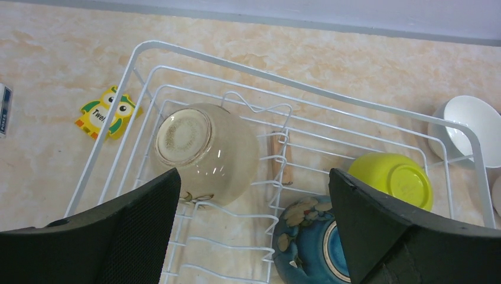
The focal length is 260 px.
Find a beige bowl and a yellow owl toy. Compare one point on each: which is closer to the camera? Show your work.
Beige bowl: at (205, 145), depth: about 21.4 cm
Yellow owl toy: at (94, 109), depth: about 31.9 cm
Comparison: 21.4 < 31.9
Closer to the camera: beige bowl
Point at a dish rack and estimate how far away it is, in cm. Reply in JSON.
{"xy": [220, 251], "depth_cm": 31.1}
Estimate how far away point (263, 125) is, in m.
0.380
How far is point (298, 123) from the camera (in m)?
0.393
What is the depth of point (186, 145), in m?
0.217
